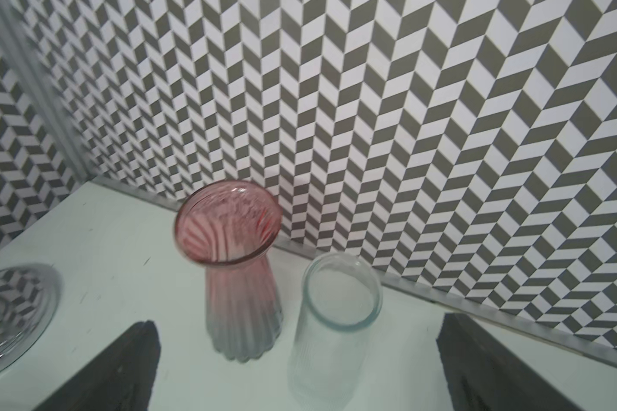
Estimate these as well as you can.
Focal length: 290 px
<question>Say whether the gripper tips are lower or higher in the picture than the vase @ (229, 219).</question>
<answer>Lower</answer>
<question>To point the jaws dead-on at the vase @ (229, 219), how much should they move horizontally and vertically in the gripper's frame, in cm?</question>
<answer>Left: 4.4 cm, down: 8.4 cm</answer>
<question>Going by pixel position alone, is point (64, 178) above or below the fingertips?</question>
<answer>Above</answer>
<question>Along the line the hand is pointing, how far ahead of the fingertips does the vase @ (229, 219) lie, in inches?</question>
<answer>Roughly 6.8 in</answer>
